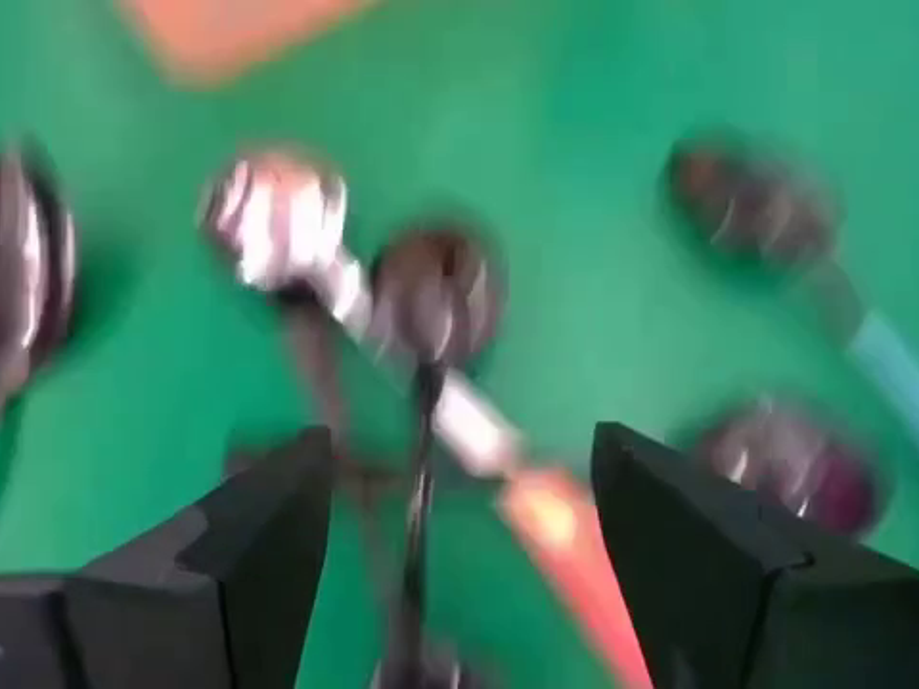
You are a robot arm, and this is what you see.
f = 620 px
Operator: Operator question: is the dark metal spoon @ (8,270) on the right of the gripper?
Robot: nope
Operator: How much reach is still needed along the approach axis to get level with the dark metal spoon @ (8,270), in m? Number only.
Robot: 0.075
